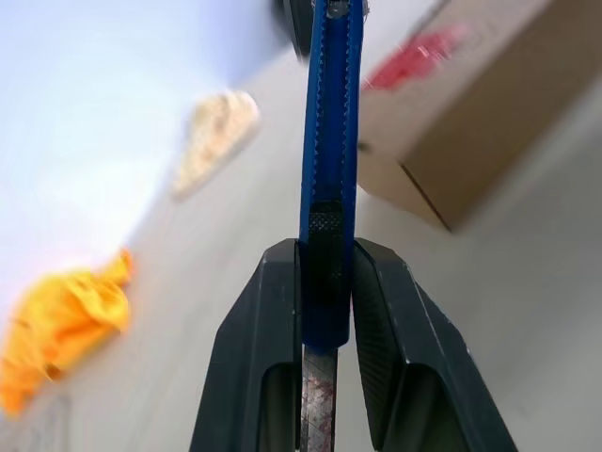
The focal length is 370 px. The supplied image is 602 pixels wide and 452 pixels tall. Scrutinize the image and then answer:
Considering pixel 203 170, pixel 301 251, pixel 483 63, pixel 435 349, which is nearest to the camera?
pixel 435 349

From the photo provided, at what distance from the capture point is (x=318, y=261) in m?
0.086

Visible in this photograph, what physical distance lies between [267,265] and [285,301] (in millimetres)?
15

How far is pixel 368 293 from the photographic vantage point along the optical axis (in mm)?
76

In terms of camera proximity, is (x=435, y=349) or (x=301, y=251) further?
(x=301, y=251)

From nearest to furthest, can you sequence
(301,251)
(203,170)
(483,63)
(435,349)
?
(435,349), (301,251), (483,63), (203,170)

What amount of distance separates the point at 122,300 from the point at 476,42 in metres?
0.468

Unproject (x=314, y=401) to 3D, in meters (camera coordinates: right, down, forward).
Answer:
(0.003, 0.043, 0.090)

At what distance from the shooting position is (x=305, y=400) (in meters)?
0.090

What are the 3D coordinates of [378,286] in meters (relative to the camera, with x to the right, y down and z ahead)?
(0.015, 0.012, 0.071)

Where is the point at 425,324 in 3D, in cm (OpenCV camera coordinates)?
(2.2, 1.7, 6.4)

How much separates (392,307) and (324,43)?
0.236 feet

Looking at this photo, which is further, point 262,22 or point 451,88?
point 262,22

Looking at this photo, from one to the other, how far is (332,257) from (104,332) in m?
0.466

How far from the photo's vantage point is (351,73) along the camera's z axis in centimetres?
9.5

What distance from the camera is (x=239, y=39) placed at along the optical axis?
2.571 feet

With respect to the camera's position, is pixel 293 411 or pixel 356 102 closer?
pixel 293 411

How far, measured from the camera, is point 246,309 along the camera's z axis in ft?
0.221

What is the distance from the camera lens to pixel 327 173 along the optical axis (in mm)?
92

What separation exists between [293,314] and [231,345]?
0.012m

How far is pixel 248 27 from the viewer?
0.791m

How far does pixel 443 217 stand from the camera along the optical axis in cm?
19.9

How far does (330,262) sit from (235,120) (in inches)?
24.40
